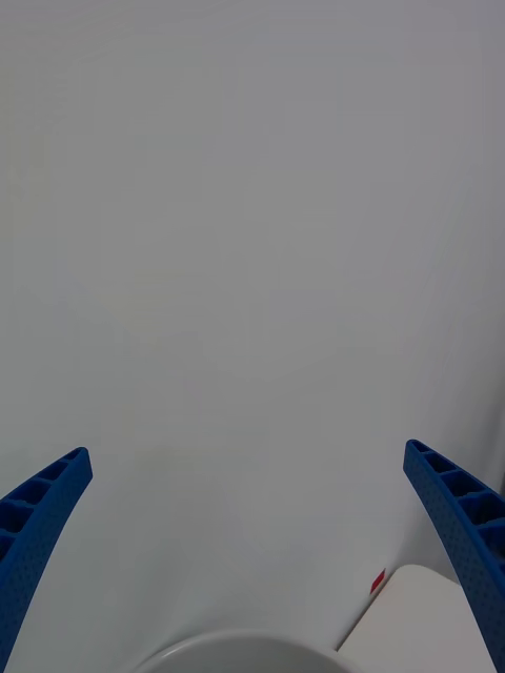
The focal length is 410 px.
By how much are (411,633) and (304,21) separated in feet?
2.126

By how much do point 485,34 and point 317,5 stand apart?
294 millimetres

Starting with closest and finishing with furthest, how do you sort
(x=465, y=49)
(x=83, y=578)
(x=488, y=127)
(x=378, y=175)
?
1. (x=83, y=578)
2. (x=378, y=175)
3. (x=465, y=49)
4. (x=488, y=127)

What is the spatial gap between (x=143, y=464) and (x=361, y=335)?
0.737ft

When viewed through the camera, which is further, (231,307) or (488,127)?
(488,127)

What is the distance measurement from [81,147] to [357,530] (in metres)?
0.451

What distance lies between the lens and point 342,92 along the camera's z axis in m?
0.279

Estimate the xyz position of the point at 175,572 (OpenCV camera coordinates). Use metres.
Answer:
(-0.047, 0.144, 0.253)

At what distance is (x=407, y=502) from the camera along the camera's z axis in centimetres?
56.8

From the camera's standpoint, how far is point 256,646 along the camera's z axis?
272 millimetres

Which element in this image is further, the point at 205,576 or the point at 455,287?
the point at 455,287

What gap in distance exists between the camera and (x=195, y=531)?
259 mm

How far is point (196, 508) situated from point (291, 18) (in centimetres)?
29.4

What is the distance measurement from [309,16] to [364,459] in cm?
37.3

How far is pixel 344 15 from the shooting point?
0.265 m

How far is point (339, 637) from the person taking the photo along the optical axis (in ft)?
1.649

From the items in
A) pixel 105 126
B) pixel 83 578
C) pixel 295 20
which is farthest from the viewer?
pixel 295 20

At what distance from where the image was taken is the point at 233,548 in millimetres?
292

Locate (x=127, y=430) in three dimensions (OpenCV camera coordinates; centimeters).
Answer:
(-6.1, 4.6, 20.6)

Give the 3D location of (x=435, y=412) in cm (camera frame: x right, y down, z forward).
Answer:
(24.7, 9.9, 55.3)

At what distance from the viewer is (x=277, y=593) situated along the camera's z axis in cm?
35.3

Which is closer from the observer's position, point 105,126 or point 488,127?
point 105,126

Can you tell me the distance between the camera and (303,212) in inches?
10.79
